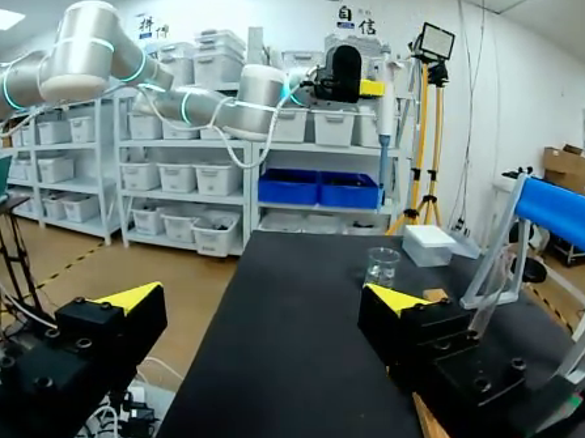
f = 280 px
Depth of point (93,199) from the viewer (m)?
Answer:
2.4 m
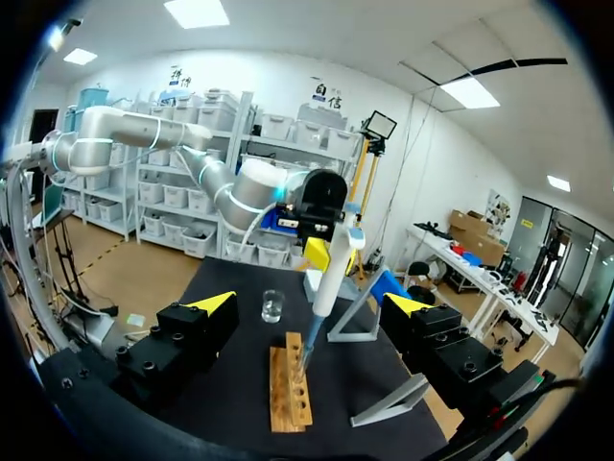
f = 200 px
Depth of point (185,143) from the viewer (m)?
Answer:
0.5 m
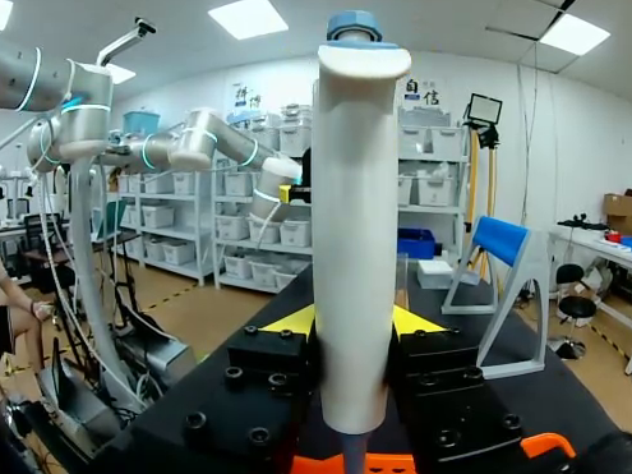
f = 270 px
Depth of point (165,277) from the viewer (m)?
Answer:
2.9 m
